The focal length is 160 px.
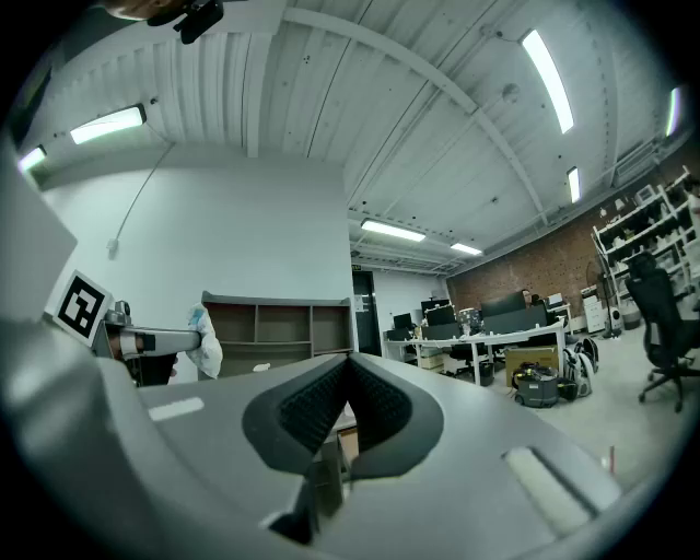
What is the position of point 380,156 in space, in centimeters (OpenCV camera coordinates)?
(33.5, -136.1, 164.5)

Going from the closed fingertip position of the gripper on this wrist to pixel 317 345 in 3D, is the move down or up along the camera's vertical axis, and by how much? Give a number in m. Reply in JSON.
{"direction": "down", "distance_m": 0.393}

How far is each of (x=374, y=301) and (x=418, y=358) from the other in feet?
5.905

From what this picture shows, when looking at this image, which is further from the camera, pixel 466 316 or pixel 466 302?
pixel 466 302

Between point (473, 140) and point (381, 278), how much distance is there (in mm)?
3673

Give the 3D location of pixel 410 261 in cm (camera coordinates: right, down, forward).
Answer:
(170.4, -39.1, 454.6)

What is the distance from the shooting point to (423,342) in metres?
2.679

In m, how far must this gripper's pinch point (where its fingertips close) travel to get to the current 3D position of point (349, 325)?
0.963

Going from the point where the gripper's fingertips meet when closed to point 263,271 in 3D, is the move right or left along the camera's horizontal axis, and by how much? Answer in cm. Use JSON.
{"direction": "left", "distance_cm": 57.2}

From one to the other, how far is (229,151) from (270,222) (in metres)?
1.033

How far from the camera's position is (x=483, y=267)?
13.644ft

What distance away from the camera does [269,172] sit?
1294 mm

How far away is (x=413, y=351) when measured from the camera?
3767mm

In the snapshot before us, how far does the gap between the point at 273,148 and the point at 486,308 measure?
10.685ft

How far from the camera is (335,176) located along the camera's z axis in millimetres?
1606

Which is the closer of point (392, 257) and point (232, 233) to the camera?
point (232, 233)

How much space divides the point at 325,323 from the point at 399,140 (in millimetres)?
1936

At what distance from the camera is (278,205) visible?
122.5 centimetres

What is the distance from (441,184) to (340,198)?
1.587m

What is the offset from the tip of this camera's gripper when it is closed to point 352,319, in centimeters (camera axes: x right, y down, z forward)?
(1.9, 23.1, 93.2)

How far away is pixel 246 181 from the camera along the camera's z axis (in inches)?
46.22

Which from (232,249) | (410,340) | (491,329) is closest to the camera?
(232,249)

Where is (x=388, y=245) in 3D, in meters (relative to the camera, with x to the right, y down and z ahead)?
(0.853, -0.677, 3.627)

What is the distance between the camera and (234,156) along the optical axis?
1196mm

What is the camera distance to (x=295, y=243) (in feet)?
3.865

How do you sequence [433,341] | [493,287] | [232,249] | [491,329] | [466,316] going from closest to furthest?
1. [232,249]
2. [491,329]
3. [466,316]
4. [433,341]
5. [493,287]

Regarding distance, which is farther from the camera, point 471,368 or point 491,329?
point 471,368
